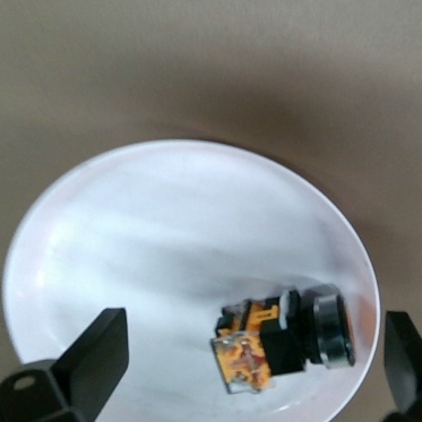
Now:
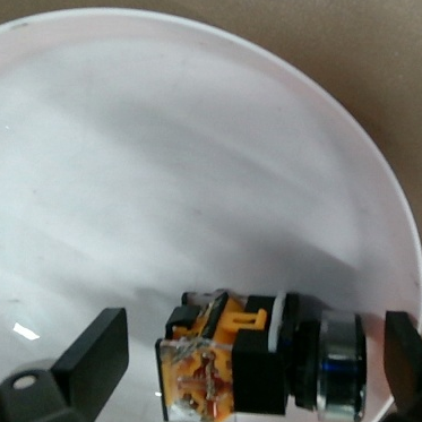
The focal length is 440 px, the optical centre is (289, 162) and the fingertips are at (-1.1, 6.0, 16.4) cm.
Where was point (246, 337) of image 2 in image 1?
[266, 324]
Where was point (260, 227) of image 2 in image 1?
[261, 253]
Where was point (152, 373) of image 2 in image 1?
[213, 365]
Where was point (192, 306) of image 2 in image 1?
[229, 314]
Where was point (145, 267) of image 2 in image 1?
[192, 297]
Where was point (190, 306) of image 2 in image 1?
[228, 314]
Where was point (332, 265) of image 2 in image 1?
[313, 266]
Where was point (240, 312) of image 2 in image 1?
[261, 311]
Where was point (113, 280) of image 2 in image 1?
[173, 310]
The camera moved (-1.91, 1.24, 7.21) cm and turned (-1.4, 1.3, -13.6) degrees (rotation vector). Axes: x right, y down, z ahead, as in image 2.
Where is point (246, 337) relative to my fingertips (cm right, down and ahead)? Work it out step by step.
Match in image 1: (266, 324)
Lens distortion: small
With the camera's turn undone = (266, 324) rotated by (1.4, -1.3, 13.6) degrees = (220, 301)
Shift in y = 301 - 337 = -36 px
Pixels from centre = 301 - 162 = 139 px
Depth = (focal length * move down - pixels from centre * move ahead) / shift = (440 * 1.24 - 139 * 7.21) / (-36) = (545.6 - 1002.19) / (-36) = -456.59 / (-36) = 12.7 cm
Right of the camera = (x - centre x) * depth / focal length = (246 - 289) * 12.7 / 440 = -1.2 cm
Down from the camera = (y - centre y) * depth / focal length = (337 - 162) * 12.7 / 440 = 5.1 cm
From the fingertips = (right, down, depth) - fingertips = (-1.2, 5.1, 12.7) - (-1.1, 6.0, 16.4) = (-0.1, -0.9, -3.7) cm
Is that point where the fingertips would close? maybe
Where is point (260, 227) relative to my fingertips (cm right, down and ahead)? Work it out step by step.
Match in image 1: (261, 253)
Lens distortion: small
With the camera's turn undone = (261, 253) rotated by (1.4, -1.3, 13.6) degrees = (232, 232)
Shift in x = 232 - 260 = -28 px
Pixels from centre = 232 - 289 = -57 px
Depth = (focal length * move right - pixels from centre * move ahead) / shift = (440 * (-1.91) - (-57) * 7.21) / (-28) = (-840.4 - (-410.97)) / (-28) = -429.43 / (-28) = 15.3 cm
Right of the camera = (x - centre x) * depth / focal length = (260 - 289) * 15.3 / 440 = -1.0 cm
Down from the camera = (y - centre y) * depth / focal length = (227 - 162) * 15.3 / 440 = 2.3 cm
From the fingertips = (right, down, depth) - fingertips = (-1.0, 2.3, 15.3) - (-1.1, 6.0, 16.4) = (0.1, -3.7, -1.1) cm
Is that point where the fingertips would close? no
